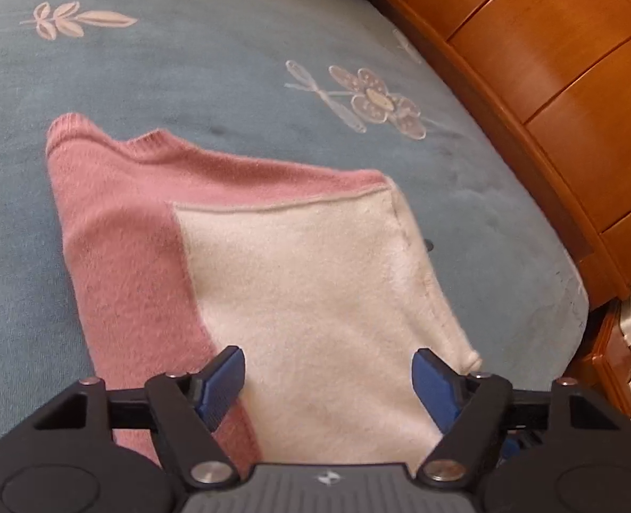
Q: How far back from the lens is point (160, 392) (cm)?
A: 9
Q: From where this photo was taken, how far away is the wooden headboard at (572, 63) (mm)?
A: 572
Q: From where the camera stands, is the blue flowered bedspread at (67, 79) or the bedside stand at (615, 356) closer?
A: blue flowered bedspread
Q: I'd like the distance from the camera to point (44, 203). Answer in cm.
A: 19
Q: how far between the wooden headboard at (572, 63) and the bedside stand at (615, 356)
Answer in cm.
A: 54
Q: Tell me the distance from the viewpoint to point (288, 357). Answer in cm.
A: 18
